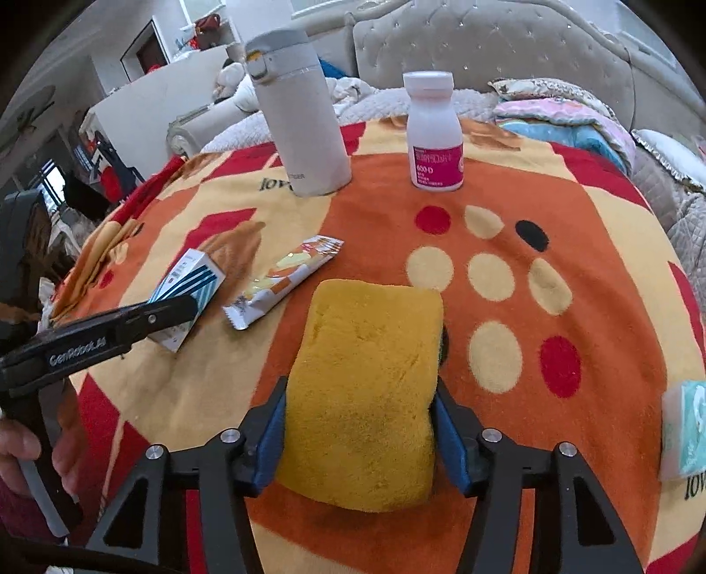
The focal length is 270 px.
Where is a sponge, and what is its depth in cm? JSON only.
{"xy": [366, 389], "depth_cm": 10.0}
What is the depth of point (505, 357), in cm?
12.5
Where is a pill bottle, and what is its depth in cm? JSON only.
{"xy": [435, 133], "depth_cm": 17.6}
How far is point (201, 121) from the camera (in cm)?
110.3
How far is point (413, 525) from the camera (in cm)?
9.2
